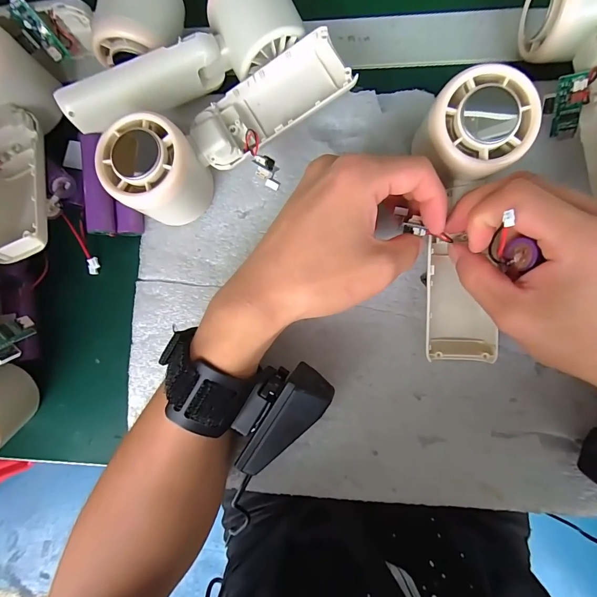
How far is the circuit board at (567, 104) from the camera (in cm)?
22.2
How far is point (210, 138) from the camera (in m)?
0.200
